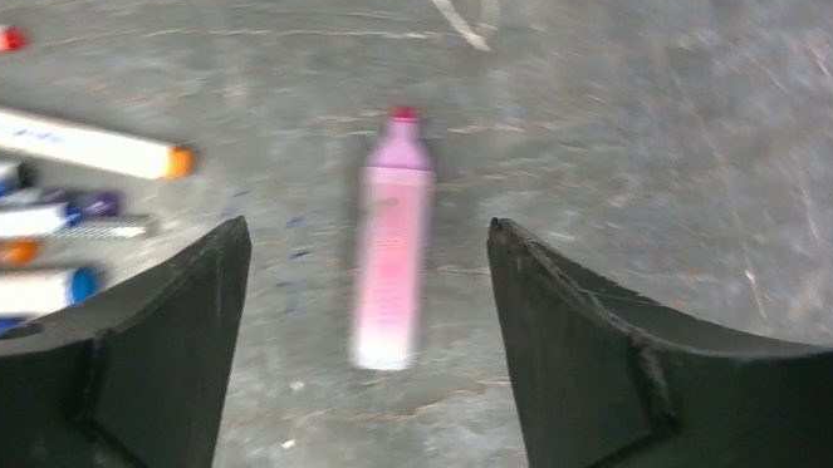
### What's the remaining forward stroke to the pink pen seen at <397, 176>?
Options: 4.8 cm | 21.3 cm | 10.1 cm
4.8 cm

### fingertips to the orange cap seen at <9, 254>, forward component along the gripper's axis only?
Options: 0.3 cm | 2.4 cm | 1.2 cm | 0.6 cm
2.4 cm

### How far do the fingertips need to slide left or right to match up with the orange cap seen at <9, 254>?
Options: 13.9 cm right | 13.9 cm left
13.9 cm left

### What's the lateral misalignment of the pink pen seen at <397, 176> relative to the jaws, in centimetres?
1.1 cm right

